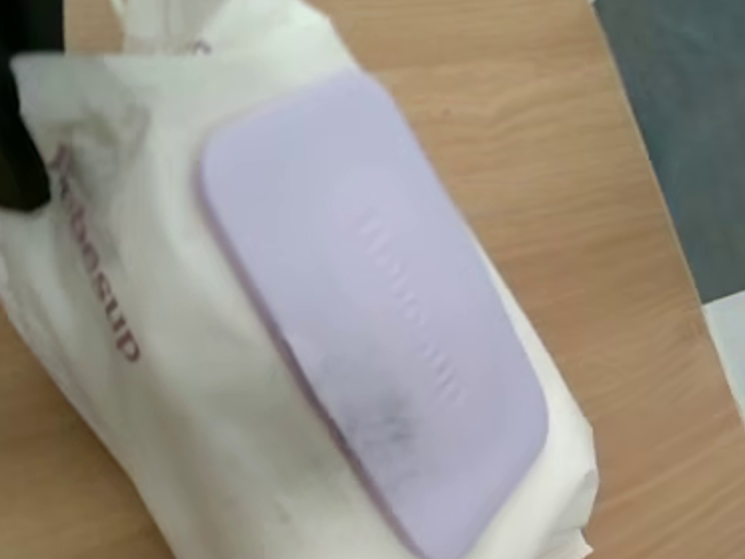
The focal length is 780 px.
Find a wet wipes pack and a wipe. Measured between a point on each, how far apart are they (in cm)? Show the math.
Wet wipes pack: pixel (255, 289), depth: about 15.8 cm
Wipe: pixel (117, 283), depth: about 16.3 cm
Difference in the image plane: about 3.0 cm
Depth difference = 16.3 - 15.8 = 0.5 cm
Total distance = sqrt(difference in the image plane^2 + depth difference^2) = sqrt(3.0^2 + 0.5^2) = 3.0 cm
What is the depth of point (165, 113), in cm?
15.4
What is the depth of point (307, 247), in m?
0.165
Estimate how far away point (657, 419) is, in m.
0.332
